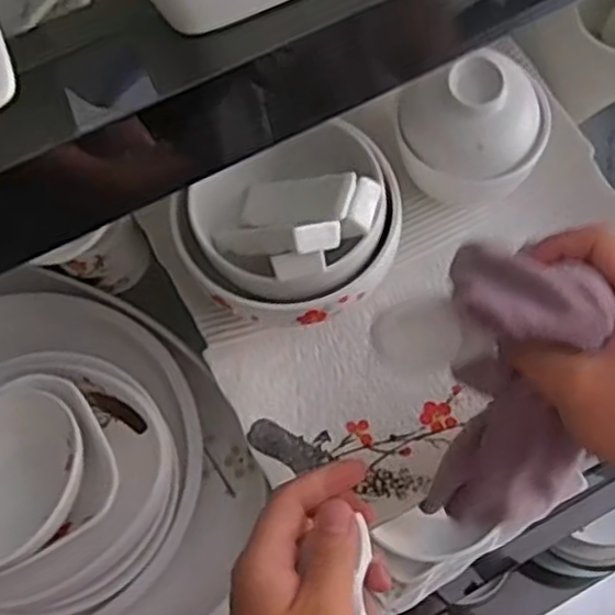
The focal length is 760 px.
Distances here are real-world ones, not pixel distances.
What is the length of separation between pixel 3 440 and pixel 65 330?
0.158 metres

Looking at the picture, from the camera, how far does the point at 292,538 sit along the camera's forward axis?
36.5cm

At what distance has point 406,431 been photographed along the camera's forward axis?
526 mm

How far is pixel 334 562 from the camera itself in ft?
1.149

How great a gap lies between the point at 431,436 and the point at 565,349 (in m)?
0.199

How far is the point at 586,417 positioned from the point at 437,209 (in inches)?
10.18

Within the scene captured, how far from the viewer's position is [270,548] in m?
0.356

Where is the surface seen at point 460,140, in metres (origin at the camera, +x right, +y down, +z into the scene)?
(0.106, -0.110, 0.524)

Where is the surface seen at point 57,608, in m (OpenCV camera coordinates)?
(-0.164, 0.203, 0.514)

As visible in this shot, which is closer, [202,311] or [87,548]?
[87,548]

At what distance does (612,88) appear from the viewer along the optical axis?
0.628 metres

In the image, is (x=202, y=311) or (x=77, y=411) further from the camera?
(x=202, y=311)

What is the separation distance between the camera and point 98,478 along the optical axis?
0.508 metres

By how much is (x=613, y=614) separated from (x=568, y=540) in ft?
1.331

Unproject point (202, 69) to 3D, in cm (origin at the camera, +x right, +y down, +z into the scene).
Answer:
(-3.4, -8.2, 29.3)

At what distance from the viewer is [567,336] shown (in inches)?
12.94

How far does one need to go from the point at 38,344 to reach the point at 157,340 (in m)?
0.118

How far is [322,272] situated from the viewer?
1.595ft

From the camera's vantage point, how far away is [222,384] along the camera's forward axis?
1.748 feet

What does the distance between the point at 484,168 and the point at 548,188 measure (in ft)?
0.255
